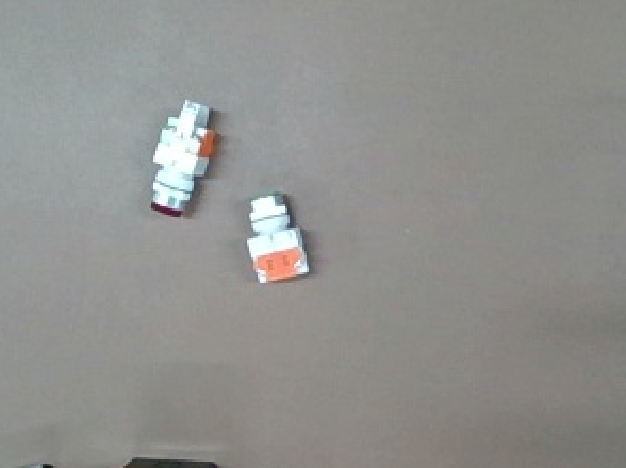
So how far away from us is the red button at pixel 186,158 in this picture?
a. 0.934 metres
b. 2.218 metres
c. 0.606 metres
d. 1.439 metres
c. 0.606 metres
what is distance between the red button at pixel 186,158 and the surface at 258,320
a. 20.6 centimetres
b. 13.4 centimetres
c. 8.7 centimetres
b. 13.4 centimetres
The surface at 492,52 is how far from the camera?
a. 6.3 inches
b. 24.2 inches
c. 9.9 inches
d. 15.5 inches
b. 24.2 inches
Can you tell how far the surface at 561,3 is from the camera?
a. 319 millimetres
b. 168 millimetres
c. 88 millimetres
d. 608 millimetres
d. 608 millimetres
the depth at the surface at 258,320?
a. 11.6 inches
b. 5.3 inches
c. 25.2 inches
c. 25.2 inches
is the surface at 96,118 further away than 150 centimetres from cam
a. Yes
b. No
b. No
